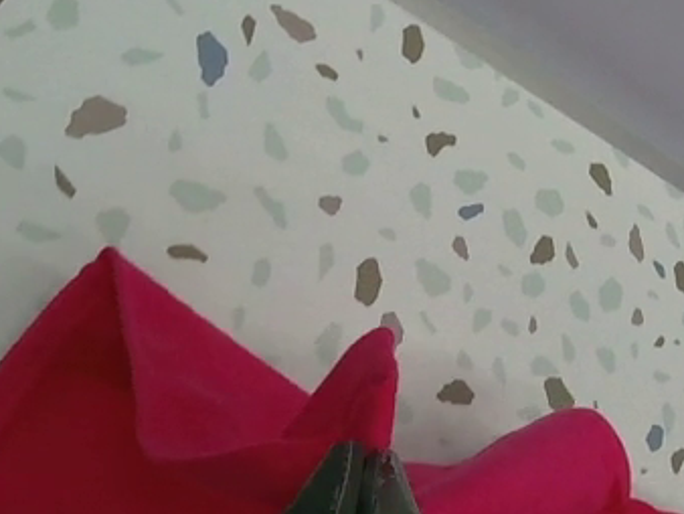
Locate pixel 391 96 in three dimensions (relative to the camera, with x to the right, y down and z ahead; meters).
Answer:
(0.022, -0.070, 0.352)

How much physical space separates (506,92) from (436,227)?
0.09 metres

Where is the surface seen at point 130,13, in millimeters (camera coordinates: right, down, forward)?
(-75, -86, 296)

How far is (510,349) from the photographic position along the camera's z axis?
349mm

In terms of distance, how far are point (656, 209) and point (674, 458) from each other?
13.9 centimetres

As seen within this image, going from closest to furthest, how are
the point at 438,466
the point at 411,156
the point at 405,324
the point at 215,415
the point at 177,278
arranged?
the point at 215,415 → the point at 177,278 → the point at 438,466 → the point at 405,324 → the point at 411,156

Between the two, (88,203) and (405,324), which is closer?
(88,203)

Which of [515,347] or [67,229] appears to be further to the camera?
[515,347]

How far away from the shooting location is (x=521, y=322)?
35.7cm

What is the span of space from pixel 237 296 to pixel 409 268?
0.262 ft

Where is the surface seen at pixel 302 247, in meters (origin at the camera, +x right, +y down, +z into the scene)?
(-0.015, -0.003, 0.306)

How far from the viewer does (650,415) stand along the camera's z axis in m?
0.39

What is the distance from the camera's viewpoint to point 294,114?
1.057 ft

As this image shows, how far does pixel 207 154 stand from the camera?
296 millimetres

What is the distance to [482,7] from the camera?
406 mm

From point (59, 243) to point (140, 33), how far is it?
0.09 m

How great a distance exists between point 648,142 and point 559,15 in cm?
10.7

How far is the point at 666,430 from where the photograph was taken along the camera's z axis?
391 mm

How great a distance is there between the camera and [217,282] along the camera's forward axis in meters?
0.28

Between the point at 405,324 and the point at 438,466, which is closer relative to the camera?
the point at 438,466

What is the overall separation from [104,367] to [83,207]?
53 millimetres

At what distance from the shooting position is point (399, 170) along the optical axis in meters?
0.34

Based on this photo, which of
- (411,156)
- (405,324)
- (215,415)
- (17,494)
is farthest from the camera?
(411,156)
